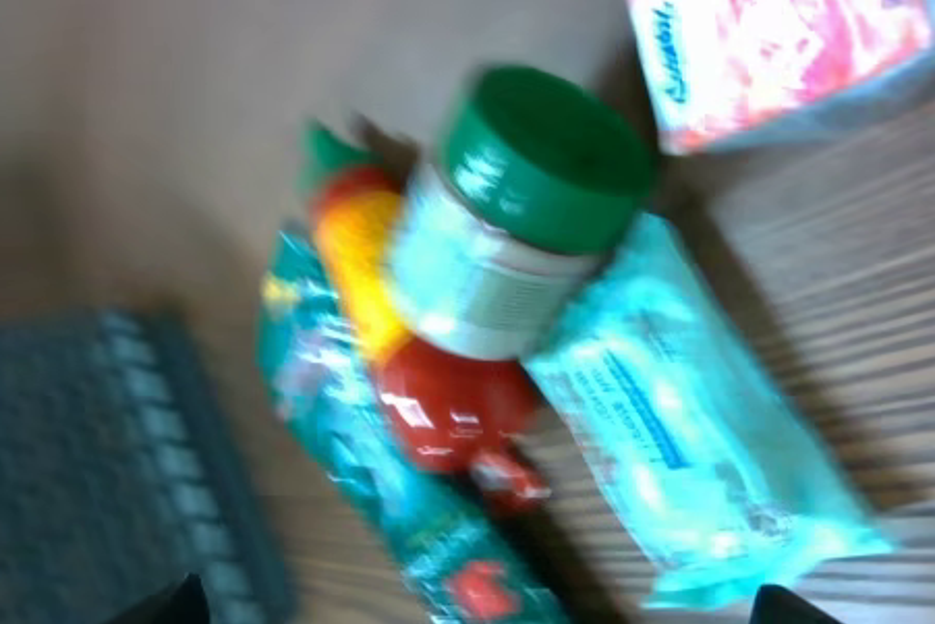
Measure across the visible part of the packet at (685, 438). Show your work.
Physical size ≈ 6.7 cm
Edge pixels: (606, 494), (769, 380)
Size in the image = sqrt((769 - 606)^2 + (494 - 380)^2) = 199 px
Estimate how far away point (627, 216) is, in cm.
20.7
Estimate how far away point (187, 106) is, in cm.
48.4
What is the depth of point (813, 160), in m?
0.19
